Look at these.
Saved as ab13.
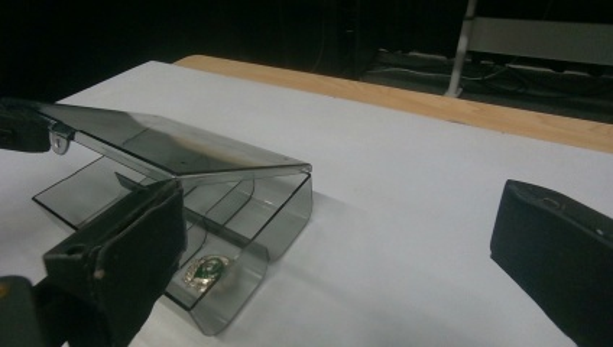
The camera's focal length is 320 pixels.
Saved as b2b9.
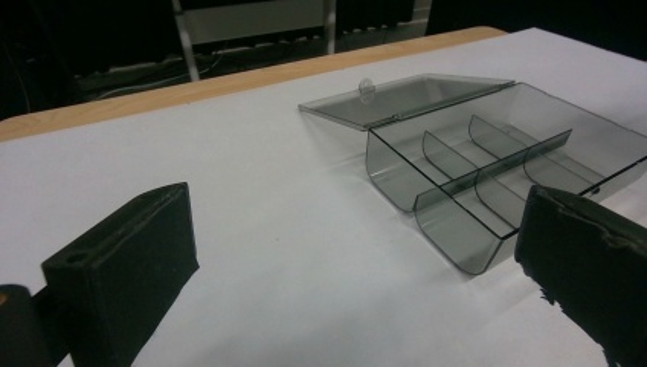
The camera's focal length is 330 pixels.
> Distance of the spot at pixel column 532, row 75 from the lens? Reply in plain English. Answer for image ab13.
About 172.9cm.
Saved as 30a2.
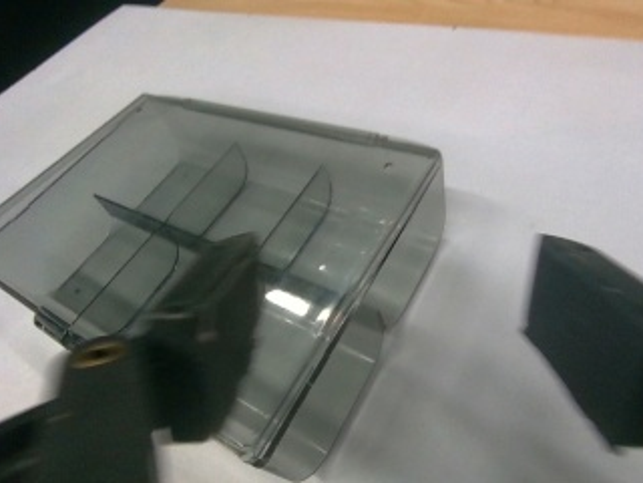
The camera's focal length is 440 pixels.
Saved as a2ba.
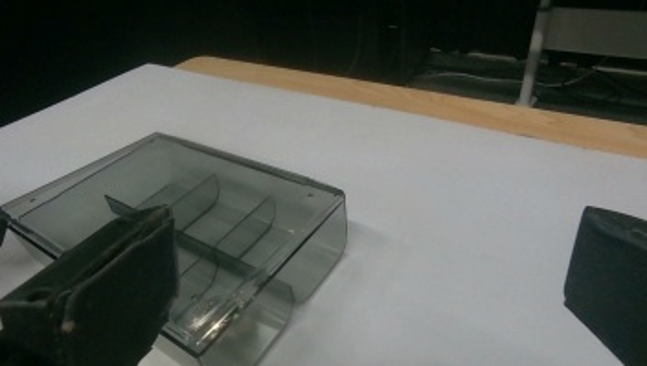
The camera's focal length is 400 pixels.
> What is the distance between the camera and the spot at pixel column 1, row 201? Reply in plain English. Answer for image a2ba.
The camera is 36.2cm from the spot at pixel column 1, row 201.
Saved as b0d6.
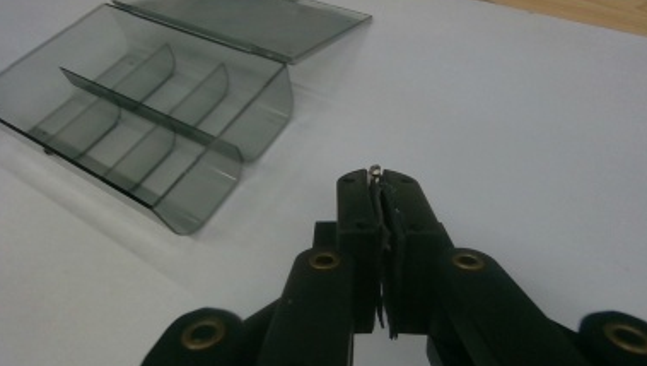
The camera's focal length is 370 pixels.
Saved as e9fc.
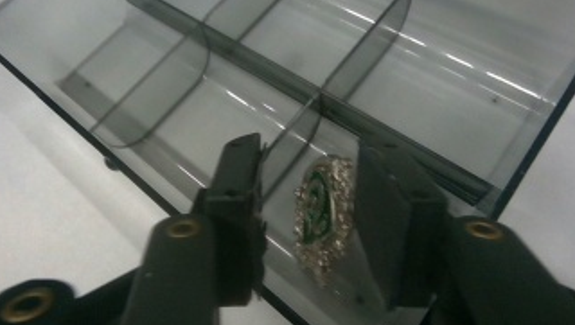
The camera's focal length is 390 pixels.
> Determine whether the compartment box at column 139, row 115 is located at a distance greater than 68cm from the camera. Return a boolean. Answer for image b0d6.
false
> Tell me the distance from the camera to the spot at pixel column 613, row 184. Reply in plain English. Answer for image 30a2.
Roughly 18.7cm.
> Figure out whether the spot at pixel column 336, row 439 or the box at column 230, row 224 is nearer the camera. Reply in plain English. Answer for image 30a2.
The spot at pixel column 336, row 439, by the look of it.
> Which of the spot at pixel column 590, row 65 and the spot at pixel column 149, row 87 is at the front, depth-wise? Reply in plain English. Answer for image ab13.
That's the spot at pixel column 149, row 87.
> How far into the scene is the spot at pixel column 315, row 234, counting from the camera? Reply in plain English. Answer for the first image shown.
24.8cm, roughly.
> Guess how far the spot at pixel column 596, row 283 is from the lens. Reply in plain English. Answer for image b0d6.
It's 18.6cm away.
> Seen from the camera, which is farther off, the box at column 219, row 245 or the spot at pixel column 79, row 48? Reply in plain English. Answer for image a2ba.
The spot at pixel column 79, row 48, it's more distant.
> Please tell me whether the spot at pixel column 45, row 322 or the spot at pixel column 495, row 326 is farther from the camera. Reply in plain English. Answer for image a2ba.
That would be the spot at pixel column 495, row 326.
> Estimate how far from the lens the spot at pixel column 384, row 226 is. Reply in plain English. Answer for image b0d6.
It's about 8.8cm away.
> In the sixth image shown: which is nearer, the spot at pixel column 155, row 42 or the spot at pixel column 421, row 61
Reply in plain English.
Going with the spot at pixel column 421, row 61.
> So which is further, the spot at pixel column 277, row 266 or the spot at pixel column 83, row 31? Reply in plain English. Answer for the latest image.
Looks like the spot at pixel column 83, row 31.
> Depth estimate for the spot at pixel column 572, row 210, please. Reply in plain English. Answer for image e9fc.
Maybe 12.9cm.
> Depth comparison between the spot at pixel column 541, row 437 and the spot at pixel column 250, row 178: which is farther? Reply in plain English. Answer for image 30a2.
I'd go with the spot at pixel column 250, row 178.
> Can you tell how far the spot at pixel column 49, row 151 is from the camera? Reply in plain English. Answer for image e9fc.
16.8cm, roughly.
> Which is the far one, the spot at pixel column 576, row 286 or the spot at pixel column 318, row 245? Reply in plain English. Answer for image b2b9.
Probably the spot at pixel column 318, row 245.
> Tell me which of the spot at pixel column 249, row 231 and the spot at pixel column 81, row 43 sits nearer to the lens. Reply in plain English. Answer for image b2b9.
The spot at pixel column 249, row 231 is closer.
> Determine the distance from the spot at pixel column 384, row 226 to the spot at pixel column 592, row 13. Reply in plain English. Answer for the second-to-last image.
Around 38.1cm.
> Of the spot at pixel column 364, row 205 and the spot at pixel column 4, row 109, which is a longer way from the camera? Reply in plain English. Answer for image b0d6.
The spot at pixel column 4, row 109.
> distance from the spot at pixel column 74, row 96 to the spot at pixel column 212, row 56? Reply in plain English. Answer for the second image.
~87.2cm
